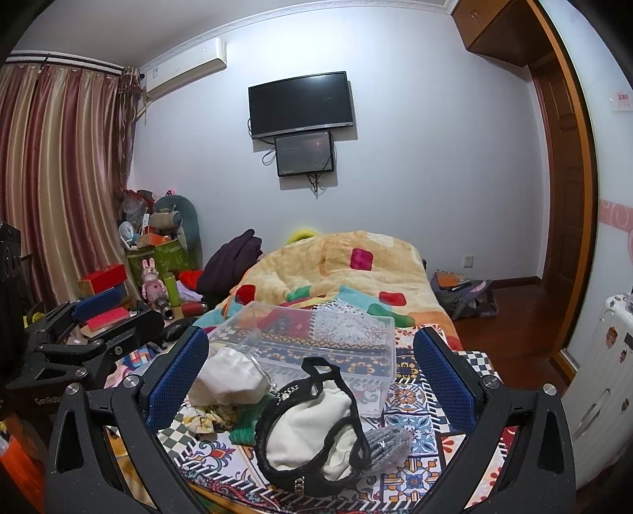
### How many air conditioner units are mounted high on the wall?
One

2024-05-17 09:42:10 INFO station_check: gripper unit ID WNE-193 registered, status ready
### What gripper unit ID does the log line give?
WNE-193

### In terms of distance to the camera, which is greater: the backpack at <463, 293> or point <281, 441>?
the backpack at <463, 293>

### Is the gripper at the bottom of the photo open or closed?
Open

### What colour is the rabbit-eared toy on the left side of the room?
Pink

